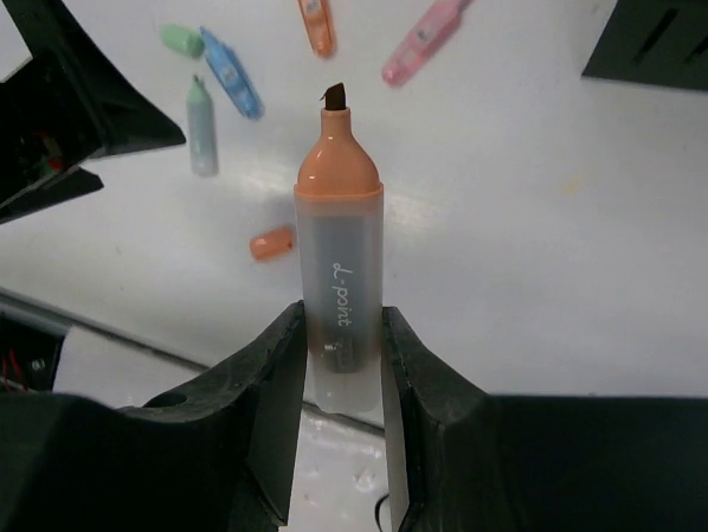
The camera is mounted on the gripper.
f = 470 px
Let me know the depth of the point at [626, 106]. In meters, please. Roughly 0.374 meters from the viewpoint.
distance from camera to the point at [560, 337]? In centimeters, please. 39.0 centimeters, roughly.
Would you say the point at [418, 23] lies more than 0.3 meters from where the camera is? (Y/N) Y.
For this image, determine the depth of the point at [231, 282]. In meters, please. 0.476 meters.
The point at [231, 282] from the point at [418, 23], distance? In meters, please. Close to 0.305 meters.
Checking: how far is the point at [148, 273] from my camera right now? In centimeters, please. It's 50.4 centimeters away.
